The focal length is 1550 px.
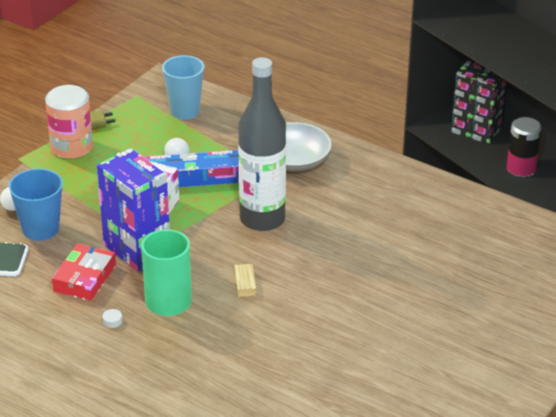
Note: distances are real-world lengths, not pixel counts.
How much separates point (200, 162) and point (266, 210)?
0.181m

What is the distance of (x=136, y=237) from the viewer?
2.406m

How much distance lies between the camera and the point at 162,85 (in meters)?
2.871

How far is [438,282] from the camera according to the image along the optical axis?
2430mm

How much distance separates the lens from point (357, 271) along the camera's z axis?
245.1 centimetres

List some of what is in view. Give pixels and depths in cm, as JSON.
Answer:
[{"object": "ball", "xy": [176, 147], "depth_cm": 265.0}, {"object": "cup", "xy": [37, 202], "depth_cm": 244.7}]

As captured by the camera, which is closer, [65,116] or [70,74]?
[65,116]

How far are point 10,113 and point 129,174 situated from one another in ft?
6.108

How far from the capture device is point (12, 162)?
3990 mm

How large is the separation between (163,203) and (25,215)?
0.766ft

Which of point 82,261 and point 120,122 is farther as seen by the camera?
point 120,122

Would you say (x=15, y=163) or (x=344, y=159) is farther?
(x=15, y=163)

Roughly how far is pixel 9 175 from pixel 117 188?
34.3 centimetres

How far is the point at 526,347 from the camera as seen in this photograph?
2.313 m

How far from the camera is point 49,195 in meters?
2.453

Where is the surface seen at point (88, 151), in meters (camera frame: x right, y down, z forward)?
(-0.331, -0.099, 2.692)

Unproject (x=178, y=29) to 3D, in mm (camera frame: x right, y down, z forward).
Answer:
(-290, -524, 4511)

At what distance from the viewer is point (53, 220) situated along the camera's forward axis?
2492 millimetres
